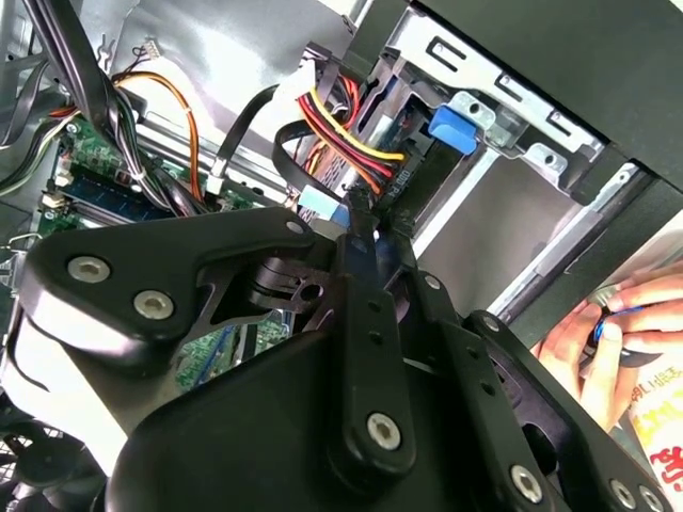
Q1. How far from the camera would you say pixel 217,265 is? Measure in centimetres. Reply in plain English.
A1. Approximately 8.9 cm.

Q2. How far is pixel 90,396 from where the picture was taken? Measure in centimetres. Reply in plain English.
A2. Its depth is about 6.5 cm.

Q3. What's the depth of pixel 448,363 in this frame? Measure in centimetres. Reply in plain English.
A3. Approximately 8.9 cm.

